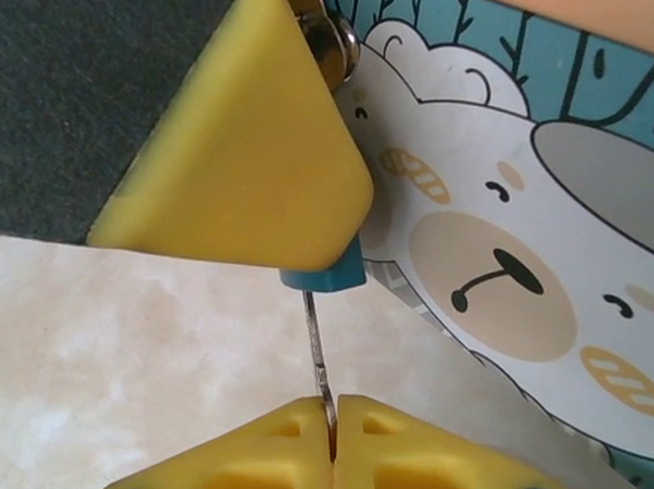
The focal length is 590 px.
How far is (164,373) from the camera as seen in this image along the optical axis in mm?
180

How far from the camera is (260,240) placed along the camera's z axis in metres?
0.076

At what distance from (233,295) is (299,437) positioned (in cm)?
11.3

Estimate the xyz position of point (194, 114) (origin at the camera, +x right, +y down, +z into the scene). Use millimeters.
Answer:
(-14, -14, 61)

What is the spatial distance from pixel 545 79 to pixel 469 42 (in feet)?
0.036

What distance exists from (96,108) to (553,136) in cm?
5.1

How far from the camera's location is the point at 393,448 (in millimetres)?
75

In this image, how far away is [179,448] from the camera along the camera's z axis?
166 millimetres

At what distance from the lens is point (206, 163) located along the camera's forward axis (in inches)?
2.52

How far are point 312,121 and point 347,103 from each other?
0.023 meters

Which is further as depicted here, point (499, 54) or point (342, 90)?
point (342, 90)

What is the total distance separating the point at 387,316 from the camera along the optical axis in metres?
0.170

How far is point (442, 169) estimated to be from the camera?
0.086m

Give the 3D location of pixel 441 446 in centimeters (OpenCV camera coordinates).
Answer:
(1.4, 2.5, 7.5)

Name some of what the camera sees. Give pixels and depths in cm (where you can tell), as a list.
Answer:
- thin silver key (317,351)
- teal padlock (324,276): 9.3 cm
- bear-printed tin (563,246)

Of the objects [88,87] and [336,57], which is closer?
[88,87]

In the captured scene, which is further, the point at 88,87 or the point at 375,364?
the point at 375,364

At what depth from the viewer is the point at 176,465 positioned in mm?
72
